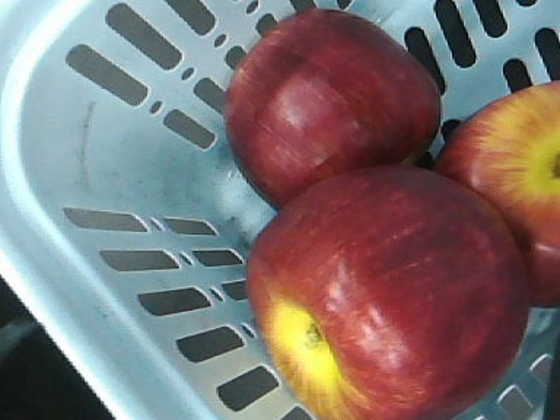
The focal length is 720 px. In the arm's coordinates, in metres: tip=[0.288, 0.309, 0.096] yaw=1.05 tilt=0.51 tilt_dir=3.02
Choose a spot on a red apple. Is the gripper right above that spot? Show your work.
Red apple: at (327, 98)
Where the gripper would land: (368, 337)
Gap right in the picture ≈ -0.019 m
Gap up in the picture ≈ 0.078 m
Picture right, in the arm's axes = (cos(yaw), sin(yaw)) = (cos(1.05), sin(1.05)) = (0.498, 0.867)
Picture up, in the arm's axes = (-sin(yaw), cos(yaw)) = (-0.867, 0.498)
Move = gap right · picture right + gap up · picture up = -0.019 · (0.498, 0.867) + 0.078 · (-0.867, 0.498) = (-0.077, 0.022) m
Target = tip + move = (0.288, 0.309) + (-0.077, 0.022) = (0.211, 0.331) m
Length of the move = √((-0.077)² + 0.022²) = 0.080 m
Lined up (within 0.02 m)? 0.080 ≥ 0.02, so no
